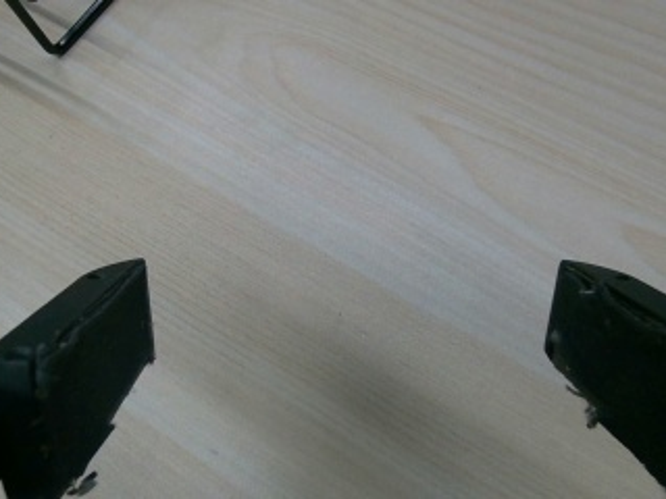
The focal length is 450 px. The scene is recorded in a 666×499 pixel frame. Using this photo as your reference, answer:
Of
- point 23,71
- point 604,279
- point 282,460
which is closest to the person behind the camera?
point 604,279

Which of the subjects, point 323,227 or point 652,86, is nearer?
point 323,227

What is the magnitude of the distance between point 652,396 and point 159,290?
5.65 inches

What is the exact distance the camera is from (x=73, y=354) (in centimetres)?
6.4

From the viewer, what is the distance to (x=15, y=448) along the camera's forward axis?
0.192 ft

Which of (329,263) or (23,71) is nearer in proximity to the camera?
(329,263)

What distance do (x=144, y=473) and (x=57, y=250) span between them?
0.284 ft

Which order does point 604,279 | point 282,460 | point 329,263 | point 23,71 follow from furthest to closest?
1. point 23,71
2. point 329,263
3. point 282,460
4. point 604,279

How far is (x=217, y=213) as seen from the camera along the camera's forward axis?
170mm

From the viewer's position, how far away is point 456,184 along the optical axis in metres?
0.177

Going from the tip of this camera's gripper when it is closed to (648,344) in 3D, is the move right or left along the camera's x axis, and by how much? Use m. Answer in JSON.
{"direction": "right", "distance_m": 0.044}

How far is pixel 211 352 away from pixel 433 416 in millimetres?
77

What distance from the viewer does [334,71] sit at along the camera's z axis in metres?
0.192

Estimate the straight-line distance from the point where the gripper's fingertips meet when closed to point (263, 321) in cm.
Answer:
5.6

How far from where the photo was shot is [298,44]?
7.73 inches

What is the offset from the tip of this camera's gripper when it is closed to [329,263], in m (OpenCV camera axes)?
(-0.004, -0.002, 0.053)

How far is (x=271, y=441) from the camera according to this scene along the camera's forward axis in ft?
0.478

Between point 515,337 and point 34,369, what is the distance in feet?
0.473

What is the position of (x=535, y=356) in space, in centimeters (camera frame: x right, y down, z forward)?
(6.9, 3.6, 15.7)

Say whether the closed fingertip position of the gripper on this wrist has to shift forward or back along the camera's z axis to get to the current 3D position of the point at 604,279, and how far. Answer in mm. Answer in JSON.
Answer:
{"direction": "back", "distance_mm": 32}

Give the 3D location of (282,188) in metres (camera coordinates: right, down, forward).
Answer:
(-0.020, -0.024, 0.174)

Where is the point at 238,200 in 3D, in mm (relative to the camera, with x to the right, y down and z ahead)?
(-37, -19, 172)

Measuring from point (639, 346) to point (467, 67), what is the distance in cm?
15.4

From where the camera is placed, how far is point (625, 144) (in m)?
0.184

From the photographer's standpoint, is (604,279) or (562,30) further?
(562,30)

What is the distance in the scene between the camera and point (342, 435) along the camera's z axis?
0.482ft

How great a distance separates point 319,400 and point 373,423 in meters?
0.019
